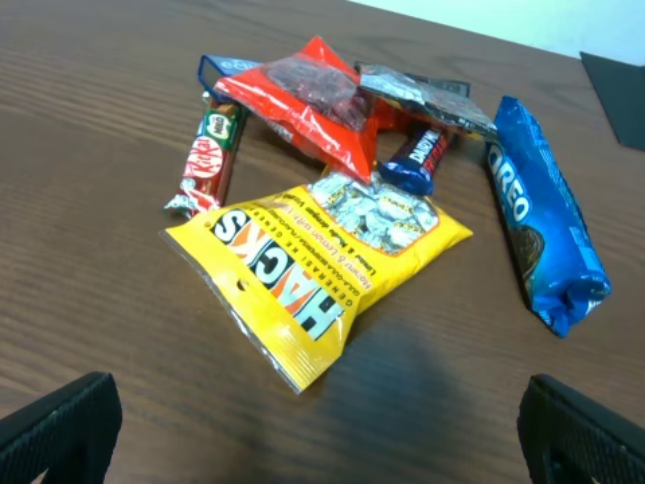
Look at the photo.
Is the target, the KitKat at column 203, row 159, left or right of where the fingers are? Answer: I'd say left.
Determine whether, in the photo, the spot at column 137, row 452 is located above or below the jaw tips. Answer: The spot at column 137, row 452 appears below the jaw tips in the photo.
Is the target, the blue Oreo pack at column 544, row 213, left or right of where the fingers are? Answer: I'd say right.
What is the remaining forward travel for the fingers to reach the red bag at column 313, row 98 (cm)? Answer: 23.0 centimeters from the fingertips.
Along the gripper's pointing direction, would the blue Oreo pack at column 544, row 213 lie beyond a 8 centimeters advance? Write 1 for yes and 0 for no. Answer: 1
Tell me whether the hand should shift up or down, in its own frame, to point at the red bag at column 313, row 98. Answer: In the gripper's own frame, the vertical direction toward the red bag at column 313, row 98 is up.
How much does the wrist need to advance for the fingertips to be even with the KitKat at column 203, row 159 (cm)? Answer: It's 20.9 centimeters.
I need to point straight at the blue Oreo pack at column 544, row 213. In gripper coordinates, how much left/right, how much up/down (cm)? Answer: It's 14.5 centimeters right and 3.2 centimeters down in the gripper's frame.
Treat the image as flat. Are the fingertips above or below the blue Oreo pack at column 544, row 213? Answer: In the image, the fingertips are below the blue Oreo pack at column 544, row 213.
